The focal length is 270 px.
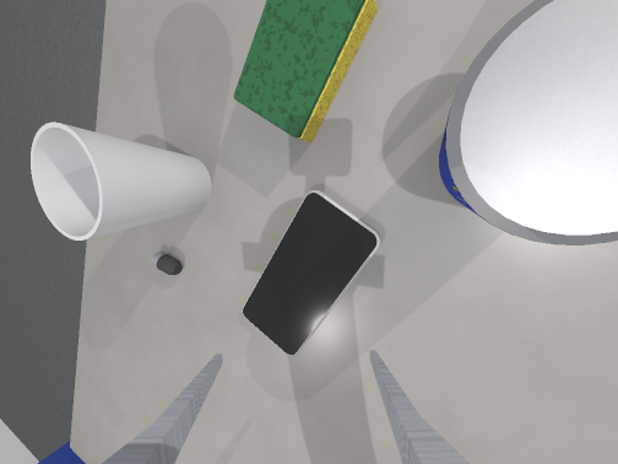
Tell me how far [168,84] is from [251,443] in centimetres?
40.2

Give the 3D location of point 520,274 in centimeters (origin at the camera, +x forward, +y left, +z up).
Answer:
(18.0, -14.3, -2.9)

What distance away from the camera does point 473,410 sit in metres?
0.20

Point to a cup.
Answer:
[122, 181]

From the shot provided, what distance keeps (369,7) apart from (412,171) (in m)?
0.10

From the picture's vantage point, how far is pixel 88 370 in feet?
1.44

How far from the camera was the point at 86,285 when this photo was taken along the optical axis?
394mm

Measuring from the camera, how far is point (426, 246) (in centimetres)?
20.2

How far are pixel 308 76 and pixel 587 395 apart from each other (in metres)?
0.29

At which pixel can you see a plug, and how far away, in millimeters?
(167,264), 293 millimeters

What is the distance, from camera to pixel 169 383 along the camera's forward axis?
35.7 centimetres

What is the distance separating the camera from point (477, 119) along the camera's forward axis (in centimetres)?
8.7

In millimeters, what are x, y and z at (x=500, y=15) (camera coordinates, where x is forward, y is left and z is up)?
(167, -112, 125)

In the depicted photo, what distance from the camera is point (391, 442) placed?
0.24 meters

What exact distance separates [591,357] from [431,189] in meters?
0.15

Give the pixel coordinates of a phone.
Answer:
(309, 270)

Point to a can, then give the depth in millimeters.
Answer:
(589, 108), 76 millimeters

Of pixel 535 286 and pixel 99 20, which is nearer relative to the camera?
pixel 535 286

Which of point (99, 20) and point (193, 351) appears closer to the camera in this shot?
point (193, 351)

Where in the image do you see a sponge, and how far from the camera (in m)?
(305, 43), 0.187 m

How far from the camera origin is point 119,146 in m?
0.20

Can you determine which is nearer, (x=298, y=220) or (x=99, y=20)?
(x=298, y=220)
